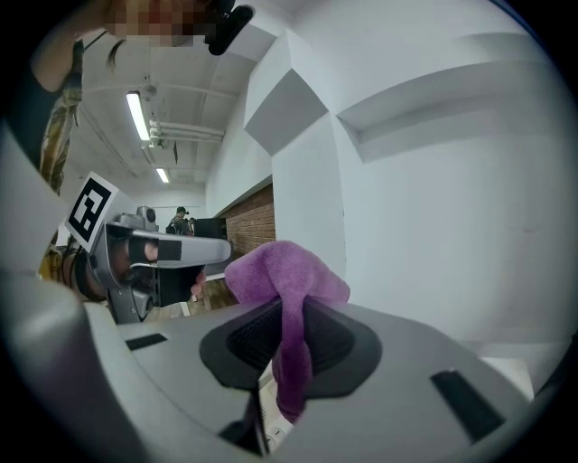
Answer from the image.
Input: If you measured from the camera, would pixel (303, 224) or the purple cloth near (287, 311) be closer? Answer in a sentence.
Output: Weighing pixel (303, 224) against the purple cloth near (287, 311) for camera distance, the nearer is the purple cloth near (287, 311).
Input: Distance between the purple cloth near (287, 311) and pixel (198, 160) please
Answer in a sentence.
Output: Taking depth into account, the purple cloth near (287, 311) and pixel (198, 160) are 4.122 m apart.
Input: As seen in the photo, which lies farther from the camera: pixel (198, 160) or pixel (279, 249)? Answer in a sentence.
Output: Between pixel (198, 160) and pixel (279, 249), the more distant from the lens is pixel (198, 160).
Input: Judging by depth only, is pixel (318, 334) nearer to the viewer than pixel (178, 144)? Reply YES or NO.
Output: YES
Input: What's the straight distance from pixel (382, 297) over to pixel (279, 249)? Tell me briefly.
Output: Straight-line distance, pixel (382, 297) to pixel (279, 249): 0.573 m.
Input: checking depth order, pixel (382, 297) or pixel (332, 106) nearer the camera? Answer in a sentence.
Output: The nearer to the camera, of pixel (382, 297) and pixel (332, 106), is pixel (332, 106).
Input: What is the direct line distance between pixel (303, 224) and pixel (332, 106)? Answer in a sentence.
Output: From pixel (303, 224) to pixel (332, 106) it is 0.460 m.
